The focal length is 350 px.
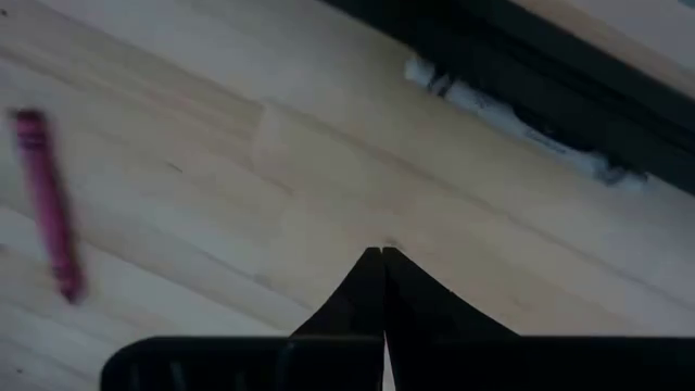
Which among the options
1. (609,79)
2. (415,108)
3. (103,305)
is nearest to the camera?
(609,79)

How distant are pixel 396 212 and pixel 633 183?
77mm

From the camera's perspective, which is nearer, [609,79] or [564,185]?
[609,79]

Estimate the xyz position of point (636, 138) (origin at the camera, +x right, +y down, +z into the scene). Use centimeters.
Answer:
(8.0, -1.7, 9.8)

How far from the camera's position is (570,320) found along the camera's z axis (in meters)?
0.14

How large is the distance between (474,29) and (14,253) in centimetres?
23.1

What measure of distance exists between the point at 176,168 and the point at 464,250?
0.12 metres

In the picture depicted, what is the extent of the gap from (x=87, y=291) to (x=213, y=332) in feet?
0.23

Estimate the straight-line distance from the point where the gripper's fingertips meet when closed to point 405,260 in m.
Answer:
0.02

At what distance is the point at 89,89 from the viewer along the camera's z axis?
0.447 feet

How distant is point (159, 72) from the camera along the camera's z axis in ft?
0.42

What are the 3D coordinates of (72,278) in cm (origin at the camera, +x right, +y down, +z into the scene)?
(-13.9, 4.0, 17.3)

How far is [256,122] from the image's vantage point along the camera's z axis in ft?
0.43

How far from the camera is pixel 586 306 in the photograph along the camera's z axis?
0.452ft

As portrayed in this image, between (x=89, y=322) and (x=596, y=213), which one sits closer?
(x=596, y=213)

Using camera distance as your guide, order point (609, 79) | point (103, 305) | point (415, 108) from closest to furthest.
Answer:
point (609, 79) < point (415, 108) < point (103, 305)

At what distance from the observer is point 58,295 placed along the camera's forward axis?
0.18 metres

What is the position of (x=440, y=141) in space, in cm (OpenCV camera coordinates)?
(3.1, -2.0, 12.3)

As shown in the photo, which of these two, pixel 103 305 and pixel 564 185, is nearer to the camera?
pixel 564 185

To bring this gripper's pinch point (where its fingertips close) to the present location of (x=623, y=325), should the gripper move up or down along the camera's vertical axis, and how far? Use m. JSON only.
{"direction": "down", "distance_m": 0.032}

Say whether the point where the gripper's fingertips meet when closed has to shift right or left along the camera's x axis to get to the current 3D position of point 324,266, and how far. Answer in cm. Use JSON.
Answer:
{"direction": "left", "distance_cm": 2.2}

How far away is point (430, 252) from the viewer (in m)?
0.14

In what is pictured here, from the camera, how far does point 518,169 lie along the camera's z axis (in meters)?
0.12

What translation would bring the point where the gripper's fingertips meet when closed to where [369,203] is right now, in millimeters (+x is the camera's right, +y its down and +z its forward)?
(-4, -16, 27)

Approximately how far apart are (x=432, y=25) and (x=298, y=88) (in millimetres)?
50

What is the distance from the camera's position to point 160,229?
0.16 meters

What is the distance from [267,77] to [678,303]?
173mm
